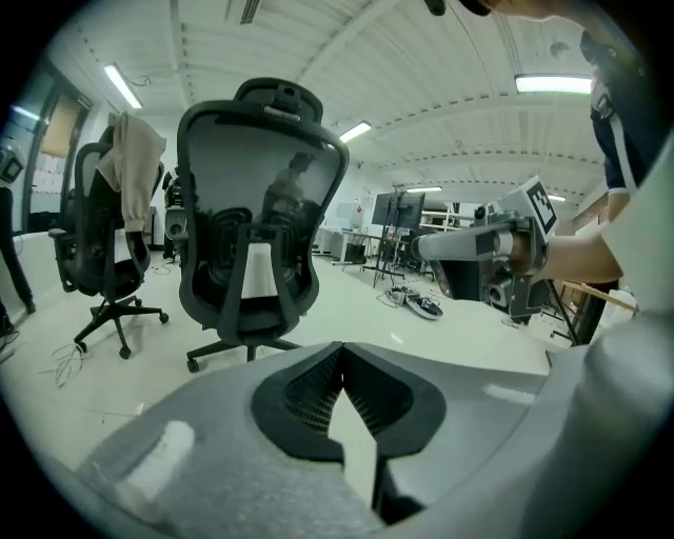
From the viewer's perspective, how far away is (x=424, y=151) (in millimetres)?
2886

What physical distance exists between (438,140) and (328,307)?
12.014 feet

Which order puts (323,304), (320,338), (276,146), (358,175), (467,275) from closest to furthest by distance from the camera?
(467,275), (276,146), (320,338), (323,304), (358,175)

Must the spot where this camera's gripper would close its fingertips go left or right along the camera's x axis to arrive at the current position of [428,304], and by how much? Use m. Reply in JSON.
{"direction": "right", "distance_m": 0.967}

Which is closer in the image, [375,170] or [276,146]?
[276,146]

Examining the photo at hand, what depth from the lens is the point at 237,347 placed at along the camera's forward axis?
2.513 ft

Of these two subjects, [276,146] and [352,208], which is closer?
[276,146]

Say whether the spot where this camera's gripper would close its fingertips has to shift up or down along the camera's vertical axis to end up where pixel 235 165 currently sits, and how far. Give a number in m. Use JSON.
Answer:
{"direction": "up", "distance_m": 0.319}

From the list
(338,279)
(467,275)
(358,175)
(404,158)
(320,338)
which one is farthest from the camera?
(358,175)

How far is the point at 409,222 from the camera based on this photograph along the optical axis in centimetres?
264.0

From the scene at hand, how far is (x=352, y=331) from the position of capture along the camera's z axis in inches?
45.72

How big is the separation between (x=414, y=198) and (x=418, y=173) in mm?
2478

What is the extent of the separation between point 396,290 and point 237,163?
6.508 ft

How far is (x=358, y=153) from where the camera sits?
374.2cm

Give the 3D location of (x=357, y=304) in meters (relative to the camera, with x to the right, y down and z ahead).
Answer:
(0.199, 0.413, 1.642)

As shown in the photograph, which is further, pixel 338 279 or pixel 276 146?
pixel 338 279

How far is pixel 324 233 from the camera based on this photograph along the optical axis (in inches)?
156.64

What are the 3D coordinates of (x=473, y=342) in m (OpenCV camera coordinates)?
(1.194, 0.685, 1.078)

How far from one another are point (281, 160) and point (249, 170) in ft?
0.312

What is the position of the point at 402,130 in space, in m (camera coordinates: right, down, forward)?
(1.128, -2.394, 2.179)

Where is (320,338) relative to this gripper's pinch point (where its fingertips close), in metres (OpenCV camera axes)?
(-0.130, 0.440, 0.906)

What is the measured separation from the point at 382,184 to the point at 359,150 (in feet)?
4.950

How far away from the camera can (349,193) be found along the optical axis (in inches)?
165.08

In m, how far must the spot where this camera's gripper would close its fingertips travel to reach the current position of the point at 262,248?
0.377

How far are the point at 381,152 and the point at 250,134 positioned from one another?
4.235m

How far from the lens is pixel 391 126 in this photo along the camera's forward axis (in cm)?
227.7

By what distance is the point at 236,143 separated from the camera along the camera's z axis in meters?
0.307
